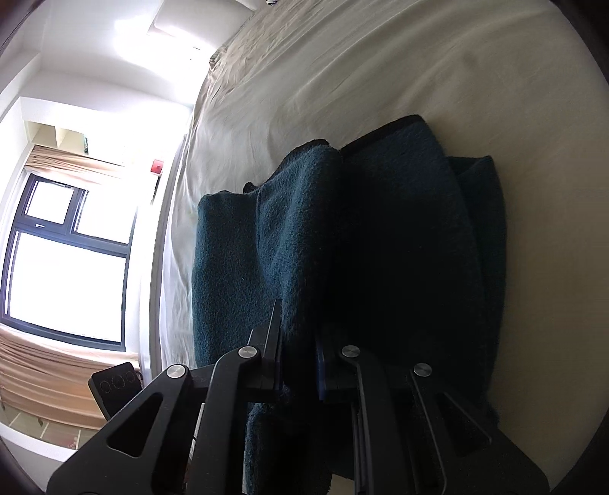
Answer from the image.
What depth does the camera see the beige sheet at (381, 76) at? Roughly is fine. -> Approximately 0.18 metres
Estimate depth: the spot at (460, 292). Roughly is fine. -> Approximately 0.10 metres
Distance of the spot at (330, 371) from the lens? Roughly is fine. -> Approximately 0.07 metres
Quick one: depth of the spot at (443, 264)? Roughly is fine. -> Approximately 0.11 metres
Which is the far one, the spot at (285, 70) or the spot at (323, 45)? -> The spot at (285, 70)
